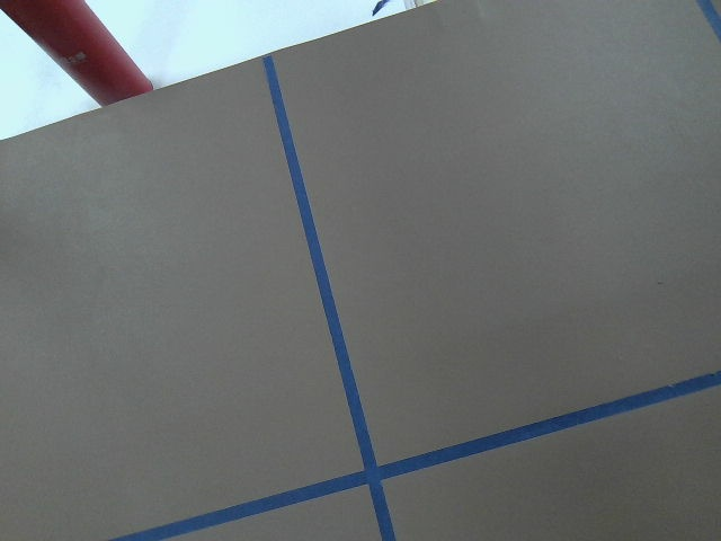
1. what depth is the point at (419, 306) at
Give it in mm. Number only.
429
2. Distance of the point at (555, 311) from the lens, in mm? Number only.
415
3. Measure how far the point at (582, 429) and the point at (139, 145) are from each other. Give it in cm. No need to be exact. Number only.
46
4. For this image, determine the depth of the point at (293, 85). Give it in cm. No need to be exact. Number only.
50
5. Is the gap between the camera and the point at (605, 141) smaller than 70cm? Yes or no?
Yes
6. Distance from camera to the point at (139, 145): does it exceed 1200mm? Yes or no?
No
